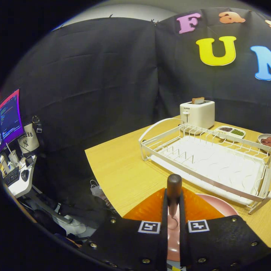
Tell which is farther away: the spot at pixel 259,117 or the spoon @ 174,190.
the spot at pixel 259,117
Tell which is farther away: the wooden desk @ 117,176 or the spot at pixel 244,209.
the wooden desk @ 117,176
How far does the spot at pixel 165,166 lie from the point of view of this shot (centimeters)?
34.4 centimeters
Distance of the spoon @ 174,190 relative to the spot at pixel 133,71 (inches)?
44.0 inches
